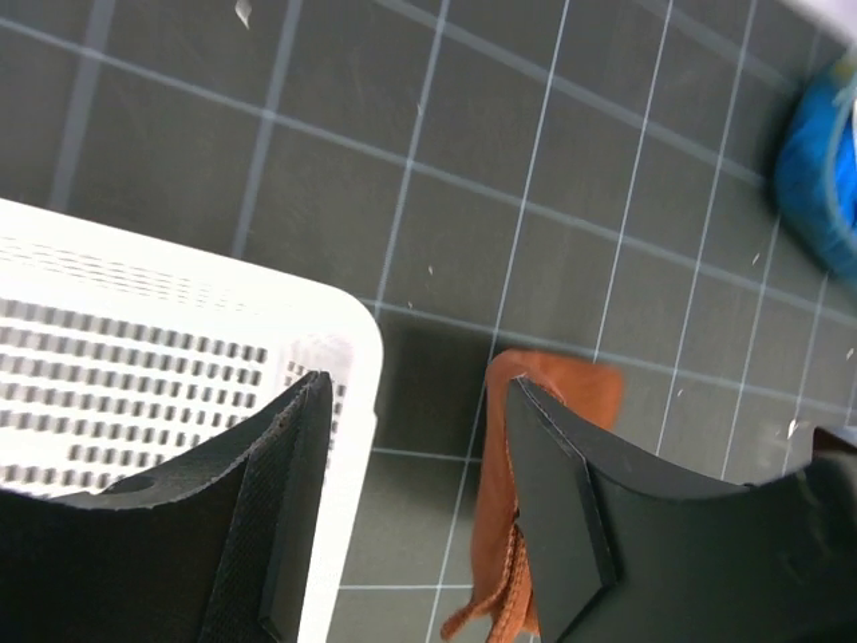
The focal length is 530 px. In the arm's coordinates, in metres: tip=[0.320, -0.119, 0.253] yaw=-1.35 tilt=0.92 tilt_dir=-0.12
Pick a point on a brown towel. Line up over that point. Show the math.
Brown towel: pixel (501, 541)
Where the gripper would land: (287, 341)
Error right in the image ~ 0.079 m
Error up in the image ~ -0.092 m
Image right, in the arm's axes = (cos(yaw), sin(yaw)) = (cos(-1.35), sin(-1.35)) = (0.219, -0.976)
Image up, in the arm's axes = (-sin(yaw), cos(yaw)) = (0.976, 0.219)
Move = error right * image right + error up * image up = 0.079 * (0.219, -0.976) + (-0.092) * (0.976, 0.219) = (-0.072, -0.097) m
Goal = tip + move = (0.320, -0.119) + (-0.072, -0.097) = (0.248, -0.216) m
Distance to move = sqrt((-0.072)**2 + (-0.097)**2) = 0.121 m
Lined up before moving (within 0.02 m)? 0.121 >= 0.02, so no
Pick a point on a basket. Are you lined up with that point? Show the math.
Basket: pixel (143, 344)
Where the gripper would land: (287, 341)
Error right in the image ~ -0.087 m
Error up in the image ~ 0.000 m
Image right, in the arm's axes = (cos(yaw), sin(yaw)) = (cos(-1.35), sin(-1.35)) = (0.219, -0.976)
Image up, in the arm's axes = (-sin(yaw), cos(yaw)) = (0.976, 0.219)
Move = error right * image right + error up * image up = -0.087 * (0.219, -0.976) + 0.000 * (0.976, 0.219) = (-0.019, 0.085) m
Goal = tip + move = (0.320, -0.119) + (-0.019, 0.085) = (0.301, -0.034) m
Distance to move = sqrt((-0.019)**2 + 0.085**2) = 0.087 m
Lined up (within 0.02 m)? 0.087 >= 0.02, so no
